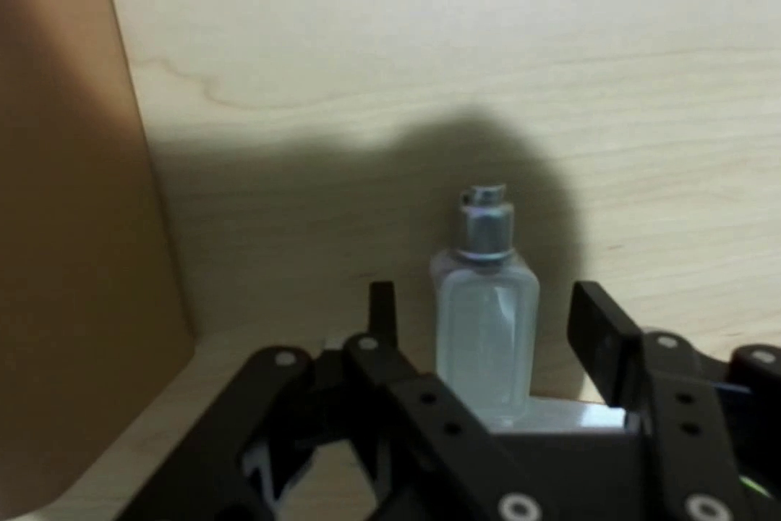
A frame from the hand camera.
**What is the length of the silver cap at its widest or tallest, whichever is longer? Write numbers in words.**
Twenty-one millimetres.

**Give your best guess for how wide the silver cap is. Write numbers in words.**
Fifteen millimetres.

